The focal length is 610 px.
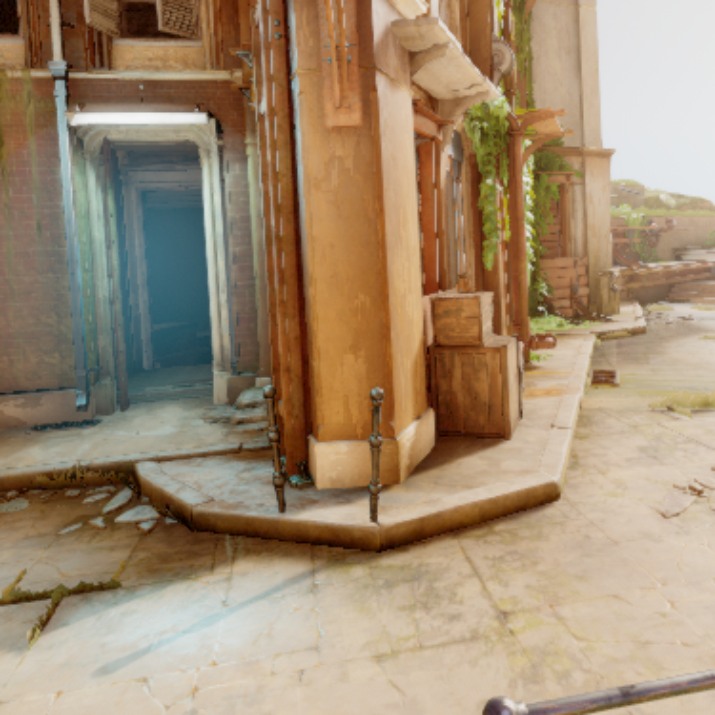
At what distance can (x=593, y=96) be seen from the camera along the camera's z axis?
50.4 ft

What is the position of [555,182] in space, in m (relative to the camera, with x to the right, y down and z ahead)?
(5.19, -4.61, 14.99)

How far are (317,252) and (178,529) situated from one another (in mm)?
2558

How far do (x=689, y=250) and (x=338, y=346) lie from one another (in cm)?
2423

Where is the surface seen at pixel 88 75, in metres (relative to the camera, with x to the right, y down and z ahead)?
(-3.44, -3.68, 7.80)

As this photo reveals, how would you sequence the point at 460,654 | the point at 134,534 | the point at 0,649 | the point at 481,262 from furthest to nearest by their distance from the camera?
1. the point at 481,262
2. the point at 134,534
3. the point at 0,649
4. the point at 460,654

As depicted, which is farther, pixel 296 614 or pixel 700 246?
pixel 700 246

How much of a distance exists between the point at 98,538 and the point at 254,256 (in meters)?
4.19

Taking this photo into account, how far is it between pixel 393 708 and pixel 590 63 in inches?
653

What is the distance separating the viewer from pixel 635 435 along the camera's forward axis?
22.2 ft

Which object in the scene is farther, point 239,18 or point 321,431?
point 239,18

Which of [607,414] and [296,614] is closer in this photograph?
[296,614]

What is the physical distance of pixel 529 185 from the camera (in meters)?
13.7

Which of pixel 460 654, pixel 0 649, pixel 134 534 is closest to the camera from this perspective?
pixel 460 654

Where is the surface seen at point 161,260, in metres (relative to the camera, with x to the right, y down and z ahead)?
(-4.95, -2.61, 15.98)

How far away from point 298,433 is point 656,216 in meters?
23.2

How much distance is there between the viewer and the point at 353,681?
342cm

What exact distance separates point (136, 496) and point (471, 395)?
3.44 meters

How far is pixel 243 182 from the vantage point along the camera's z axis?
8.23 m

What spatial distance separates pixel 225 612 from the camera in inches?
164

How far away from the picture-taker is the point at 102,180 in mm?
8808

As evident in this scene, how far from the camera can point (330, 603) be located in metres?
4.14

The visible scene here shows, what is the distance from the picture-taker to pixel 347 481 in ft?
18.3
